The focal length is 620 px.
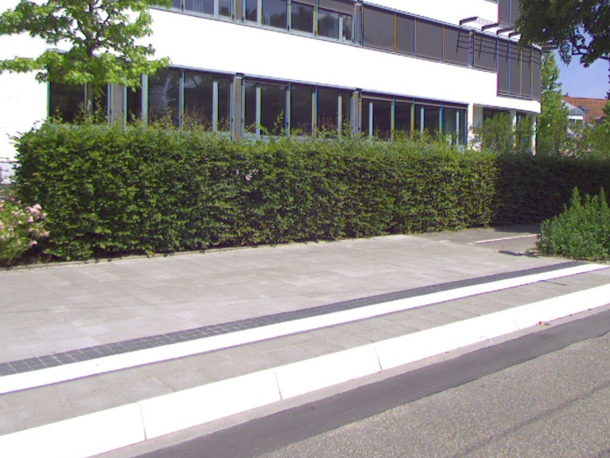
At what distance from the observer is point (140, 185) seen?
8951 millimetres

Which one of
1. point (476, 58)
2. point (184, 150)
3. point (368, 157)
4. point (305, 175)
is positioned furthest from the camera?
point (476, 58)

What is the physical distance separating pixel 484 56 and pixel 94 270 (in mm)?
23125

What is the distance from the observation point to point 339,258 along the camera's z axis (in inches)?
361

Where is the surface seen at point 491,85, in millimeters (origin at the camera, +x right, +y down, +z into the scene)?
(8376, -6177, 27434)

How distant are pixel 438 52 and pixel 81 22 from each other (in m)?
18.1

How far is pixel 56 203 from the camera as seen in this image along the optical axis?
828 centimetres

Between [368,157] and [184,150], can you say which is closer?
[184,150]

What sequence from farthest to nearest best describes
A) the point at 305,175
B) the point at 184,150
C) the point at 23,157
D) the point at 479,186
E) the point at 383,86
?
the point at 383,86 > the point at 479,186 > the point at 305,175 > the point at 184,150 > the point at 23,157

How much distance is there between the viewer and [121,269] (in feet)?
26.3

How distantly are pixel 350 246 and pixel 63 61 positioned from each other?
526 centimetres

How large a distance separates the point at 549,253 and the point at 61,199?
7.45 meters

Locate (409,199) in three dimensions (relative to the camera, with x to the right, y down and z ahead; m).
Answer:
(2.13, -0.60, 12.68)

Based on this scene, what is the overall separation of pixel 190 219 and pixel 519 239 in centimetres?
636

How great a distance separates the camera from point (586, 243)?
9873mm

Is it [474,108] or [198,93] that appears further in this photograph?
[474,108]

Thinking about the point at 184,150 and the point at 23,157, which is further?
the point at 184,150

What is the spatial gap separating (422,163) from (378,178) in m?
1.45

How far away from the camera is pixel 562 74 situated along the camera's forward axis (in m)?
34.5

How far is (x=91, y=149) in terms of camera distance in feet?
27.5

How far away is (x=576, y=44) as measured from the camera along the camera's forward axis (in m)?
19.2

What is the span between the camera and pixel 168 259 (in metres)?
8.85

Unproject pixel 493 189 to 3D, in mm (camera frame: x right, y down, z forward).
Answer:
(4380, -890, 14342)
